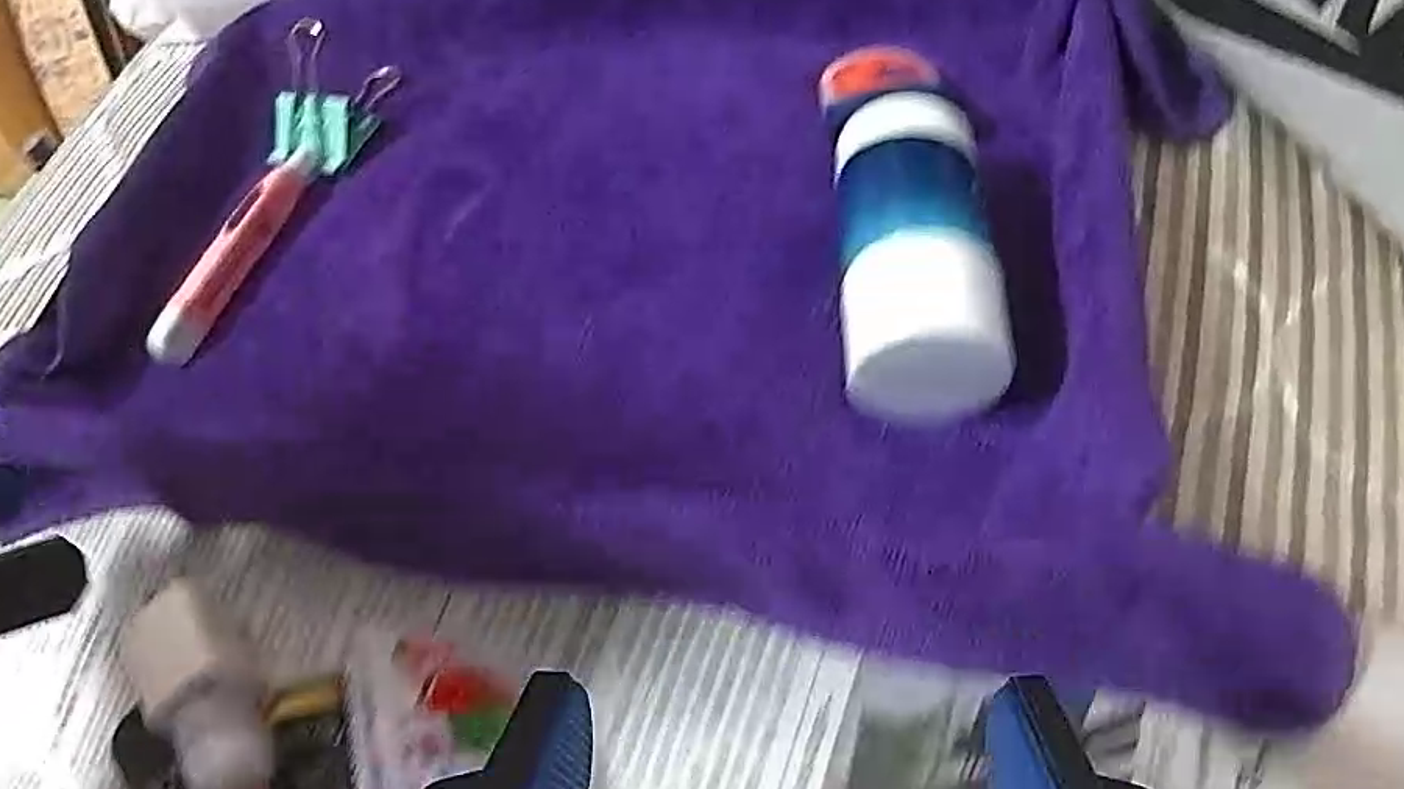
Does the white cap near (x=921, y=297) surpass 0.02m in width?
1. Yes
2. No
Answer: 1. Yes
